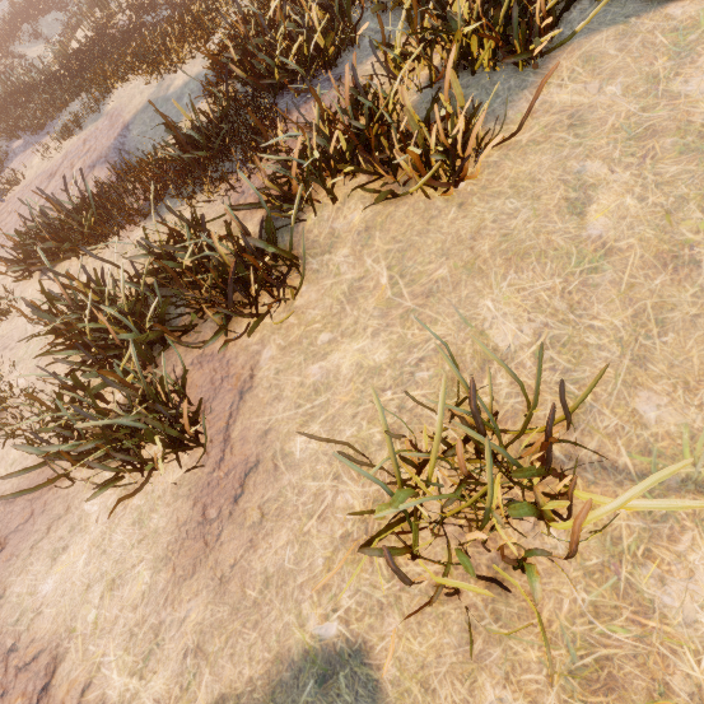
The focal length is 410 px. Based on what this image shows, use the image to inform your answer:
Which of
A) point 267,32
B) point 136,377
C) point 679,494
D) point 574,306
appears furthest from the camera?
point 267,32

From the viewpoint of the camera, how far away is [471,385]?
2738 millimetres

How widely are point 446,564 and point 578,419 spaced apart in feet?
5.34

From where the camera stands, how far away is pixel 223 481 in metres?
4.57

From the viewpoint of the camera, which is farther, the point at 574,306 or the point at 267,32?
the point at 267,32

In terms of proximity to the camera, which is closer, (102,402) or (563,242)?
(563,242)

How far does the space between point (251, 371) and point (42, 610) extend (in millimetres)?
3423

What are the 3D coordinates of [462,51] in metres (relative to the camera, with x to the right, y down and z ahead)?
(1.57, -4.22, 5.88)

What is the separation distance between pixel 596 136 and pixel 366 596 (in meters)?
5.31

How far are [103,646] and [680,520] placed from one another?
5.19 m

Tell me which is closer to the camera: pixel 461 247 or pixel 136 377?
pixel 461 247

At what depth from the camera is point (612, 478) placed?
9.98 feet

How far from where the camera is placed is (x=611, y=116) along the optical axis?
461 cm

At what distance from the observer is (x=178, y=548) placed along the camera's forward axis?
4.30 meters

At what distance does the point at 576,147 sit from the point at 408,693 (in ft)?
18.2

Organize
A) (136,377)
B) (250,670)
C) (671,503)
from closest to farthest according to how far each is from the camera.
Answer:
(671,503) < (250,670) < (136,377)

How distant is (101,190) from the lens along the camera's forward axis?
9067mm

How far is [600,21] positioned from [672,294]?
4.18 metres

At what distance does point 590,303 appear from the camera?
3.78 metres

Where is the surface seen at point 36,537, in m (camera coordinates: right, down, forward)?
(-3.95, 2.34, 5.14)

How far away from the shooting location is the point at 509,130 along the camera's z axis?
519 cm

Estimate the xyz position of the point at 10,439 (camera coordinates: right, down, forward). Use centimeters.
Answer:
(-542, 141, 662)

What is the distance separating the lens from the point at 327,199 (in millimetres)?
6188
